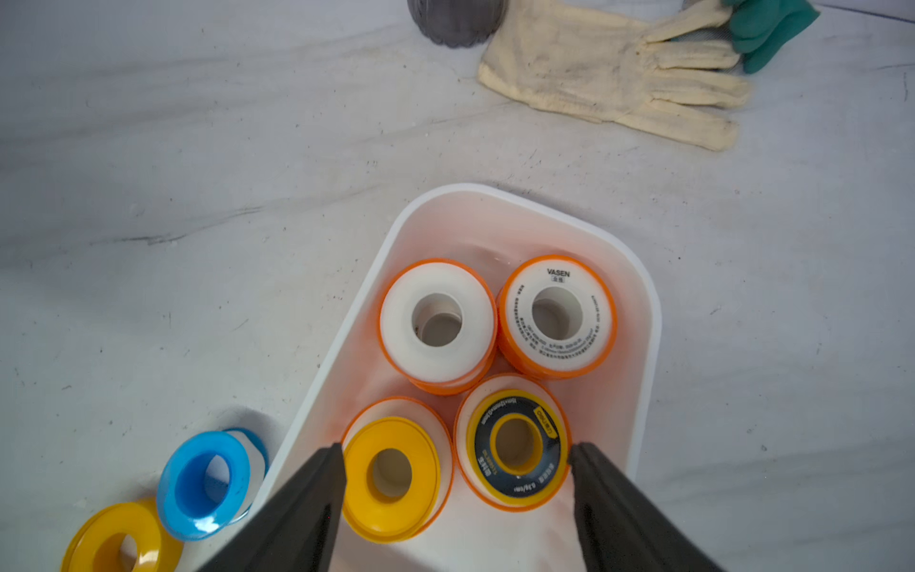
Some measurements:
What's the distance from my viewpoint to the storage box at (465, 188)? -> ~208 mm.
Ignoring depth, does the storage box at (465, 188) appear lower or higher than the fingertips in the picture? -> Higher.
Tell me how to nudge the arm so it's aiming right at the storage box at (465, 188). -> 7 mm to the right and 44 mm up.
